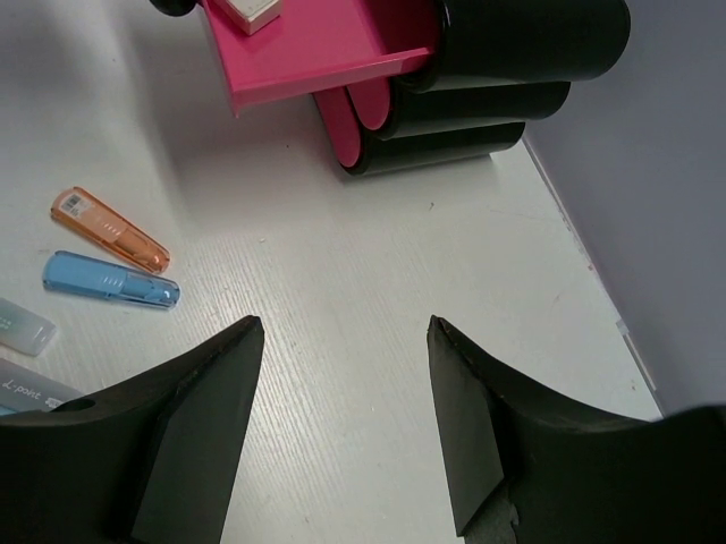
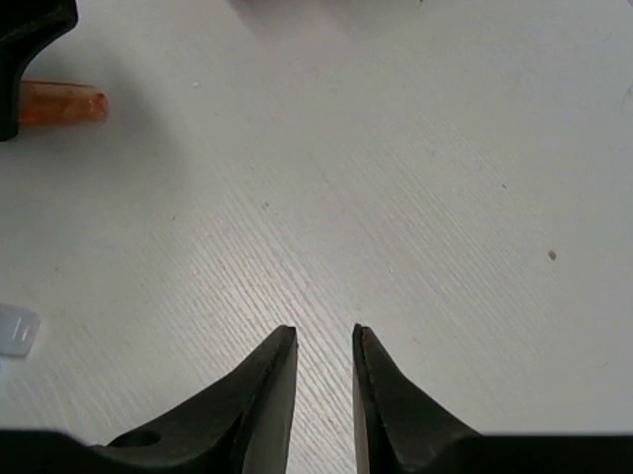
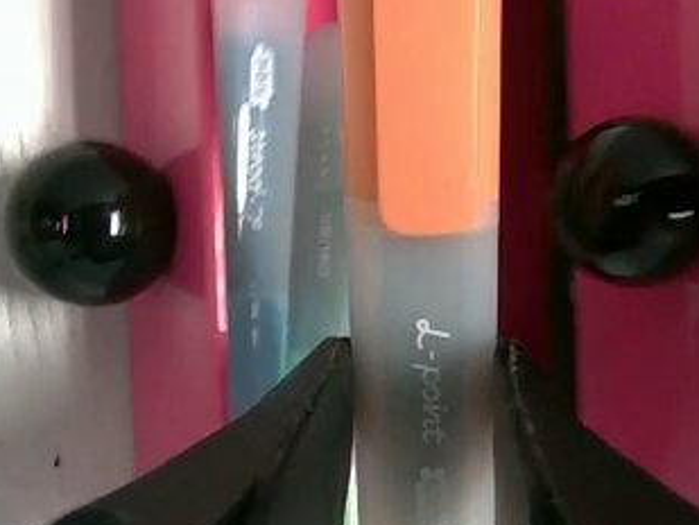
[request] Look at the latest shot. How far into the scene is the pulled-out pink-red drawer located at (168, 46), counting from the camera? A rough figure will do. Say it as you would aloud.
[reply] Seventeen centimetres.
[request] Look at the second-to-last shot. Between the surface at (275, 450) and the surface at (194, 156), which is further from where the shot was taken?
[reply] The surface at (194, 156).
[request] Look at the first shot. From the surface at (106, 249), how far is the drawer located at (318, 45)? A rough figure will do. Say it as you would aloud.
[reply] Twenty-one centimetres.
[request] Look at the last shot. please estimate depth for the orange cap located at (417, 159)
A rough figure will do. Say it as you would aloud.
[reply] Twelve centimetres.
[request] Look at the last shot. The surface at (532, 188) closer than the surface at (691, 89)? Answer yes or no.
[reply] No.
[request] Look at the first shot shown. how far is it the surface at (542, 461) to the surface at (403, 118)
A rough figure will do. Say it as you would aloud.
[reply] Thirty-one centimetres.
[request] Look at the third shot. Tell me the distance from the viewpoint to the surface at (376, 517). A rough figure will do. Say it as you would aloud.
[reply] Fourteen centimetres.
